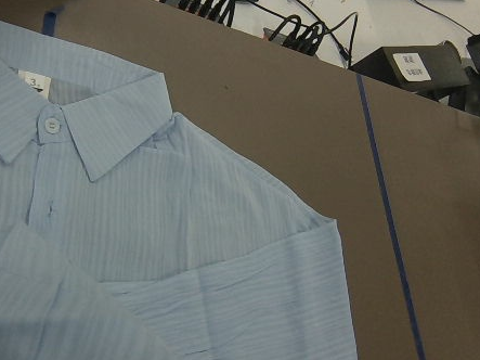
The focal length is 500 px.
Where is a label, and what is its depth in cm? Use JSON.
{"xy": [410, 64], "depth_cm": 79.0}
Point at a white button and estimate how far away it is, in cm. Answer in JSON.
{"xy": [51, 124], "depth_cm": 38.5}
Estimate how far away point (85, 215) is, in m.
0.374
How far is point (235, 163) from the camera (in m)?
0.470
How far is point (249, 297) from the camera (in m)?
0.420
